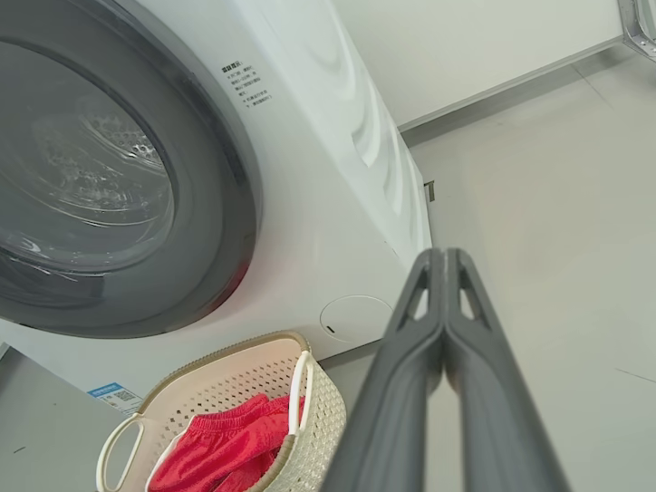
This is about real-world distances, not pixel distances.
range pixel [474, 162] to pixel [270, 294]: 58.3 centimeters
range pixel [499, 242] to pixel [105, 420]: 84.0 centimeters
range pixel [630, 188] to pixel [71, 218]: 79.7 centimeters
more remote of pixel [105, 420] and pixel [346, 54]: pixel [105, 420]
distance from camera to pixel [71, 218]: 60.6 centimeters
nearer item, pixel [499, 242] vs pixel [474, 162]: pixel [499, 242]
